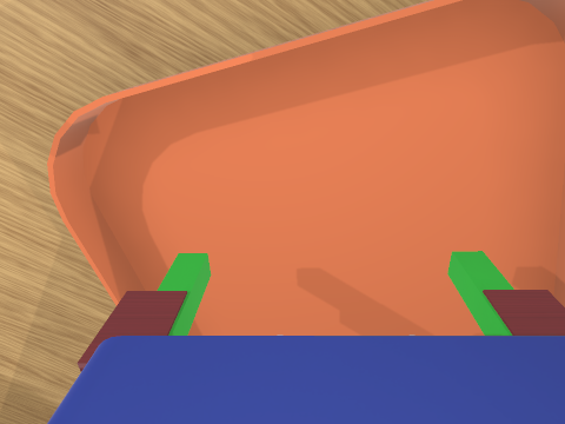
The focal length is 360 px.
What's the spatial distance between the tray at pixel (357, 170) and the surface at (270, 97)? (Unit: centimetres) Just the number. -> 5.7
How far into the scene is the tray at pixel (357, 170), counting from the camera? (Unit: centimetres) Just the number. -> 18.5
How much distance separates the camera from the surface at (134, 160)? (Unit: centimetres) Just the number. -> 19.1
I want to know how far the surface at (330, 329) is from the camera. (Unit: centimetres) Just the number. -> 23.7
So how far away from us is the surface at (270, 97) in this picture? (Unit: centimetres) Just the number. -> 17.1
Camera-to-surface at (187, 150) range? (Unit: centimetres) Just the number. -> 18.6
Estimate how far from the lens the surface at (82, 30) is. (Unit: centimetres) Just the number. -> 16.6
